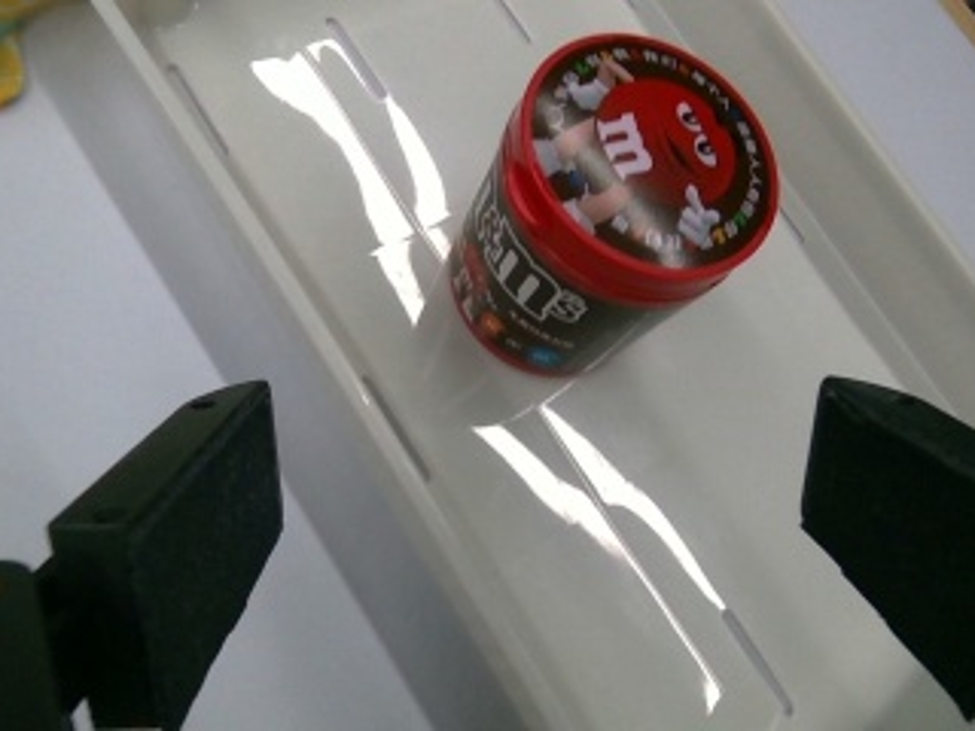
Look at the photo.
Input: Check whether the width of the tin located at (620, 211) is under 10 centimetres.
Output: Yes
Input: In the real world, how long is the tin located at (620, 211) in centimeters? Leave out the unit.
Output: 9.2
